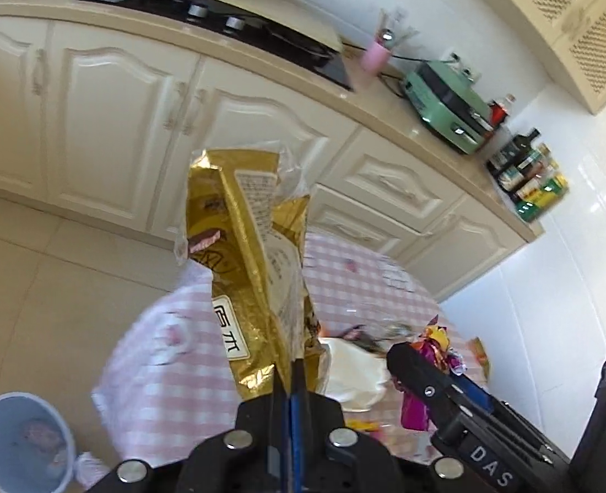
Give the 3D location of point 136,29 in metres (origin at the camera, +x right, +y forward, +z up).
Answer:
(-0.347, 0.563, 0.487)

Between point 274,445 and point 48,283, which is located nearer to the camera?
point 274,445

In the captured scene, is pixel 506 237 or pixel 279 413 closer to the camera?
pixel 279 413

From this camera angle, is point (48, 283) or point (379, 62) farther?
point (379, 62)

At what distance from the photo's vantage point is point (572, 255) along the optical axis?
0.919m

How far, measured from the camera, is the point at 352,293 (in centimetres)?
48.6

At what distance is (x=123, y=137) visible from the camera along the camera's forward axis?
0.784 m

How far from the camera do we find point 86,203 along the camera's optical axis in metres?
0.958

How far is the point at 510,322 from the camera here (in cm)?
107.4

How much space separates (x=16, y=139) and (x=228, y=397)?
3.357ft

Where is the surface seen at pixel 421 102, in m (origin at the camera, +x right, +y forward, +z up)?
(0.372, 0.950, 0.457)

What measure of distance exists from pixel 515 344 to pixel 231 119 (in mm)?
1172

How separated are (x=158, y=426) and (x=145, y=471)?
24.7 cm

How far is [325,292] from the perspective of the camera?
459mm

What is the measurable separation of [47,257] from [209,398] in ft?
3.245

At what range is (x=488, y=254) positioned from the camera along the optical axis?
1.157m

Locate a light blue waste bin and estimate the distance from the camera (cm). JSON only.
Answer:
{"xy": [26, 446], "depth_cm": 52.5}

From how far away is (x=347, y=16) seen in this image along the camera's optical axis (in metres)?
1.028
